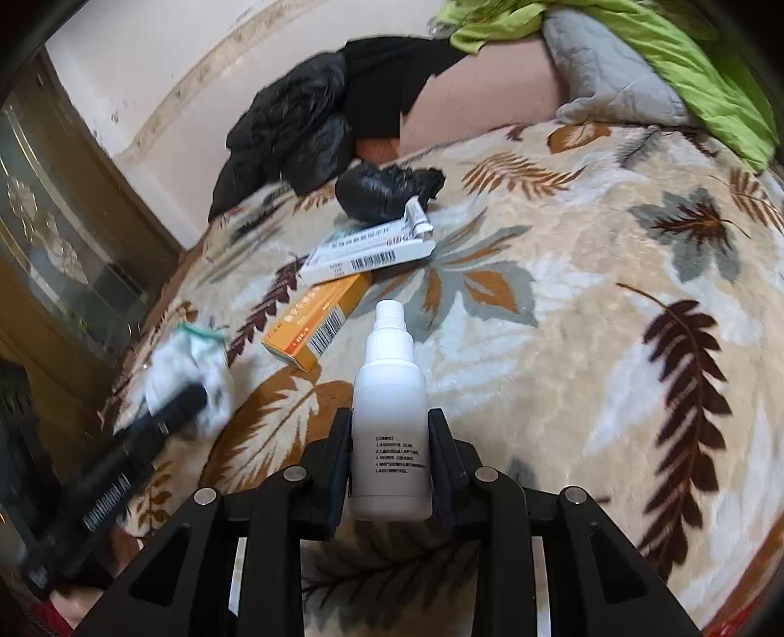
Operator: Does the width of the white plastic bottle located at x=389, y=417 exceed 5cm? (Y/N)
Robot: N.
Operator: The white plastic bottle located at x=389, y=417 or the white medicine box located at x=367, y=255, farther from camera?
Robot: white medicine box
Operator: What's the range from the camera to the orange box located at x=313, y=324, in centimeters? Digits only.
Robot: 22.6
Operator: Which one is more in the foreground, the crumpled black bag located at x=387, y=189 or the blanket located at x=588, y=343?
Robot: blanket
